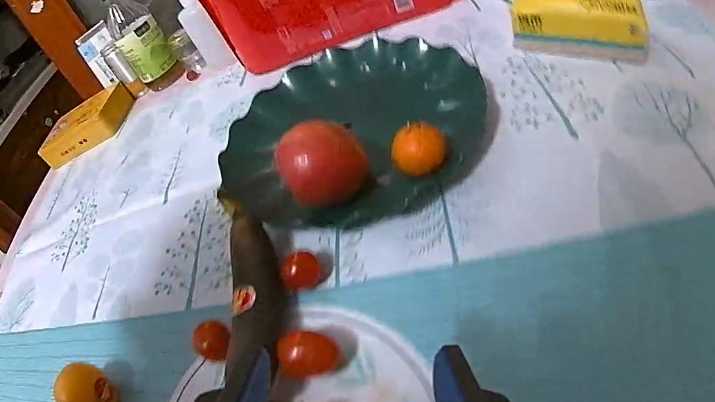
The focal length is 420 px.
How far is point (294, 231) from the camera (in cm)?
32.4
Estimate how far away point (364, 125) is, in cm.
35.9
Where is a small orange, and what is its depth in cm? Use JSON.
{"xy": [420, 144], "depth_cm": 28.0}
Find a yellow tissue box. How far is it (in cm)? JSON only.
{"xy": [97, 119], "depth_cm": 55.1}
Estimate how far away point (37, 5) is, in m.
0.52
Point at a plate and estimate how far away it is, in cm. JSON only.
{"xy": [382, 85], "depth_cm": 38.6}
